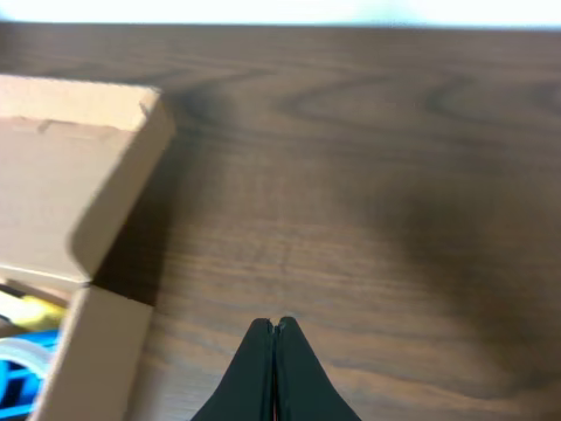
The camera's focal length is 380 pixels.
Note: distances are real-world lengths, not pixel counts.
### How far is it from the spot at (312, 242) over to the spot at (32, 16)?
The distance is about 436 millimetres.

### distance camera the spot at (314, 173)
337 millimetres or so.

### At what distance from the camera does the spot at (477, 254) appear?
297 millimetres.

### Work out how far the spot at (429, 173) is from the camera's viewpoint.
Around 326 millimetres.

### I want to know how far the spot at (157, 253) is from the camera.
Its depth is about 326 millimetres.

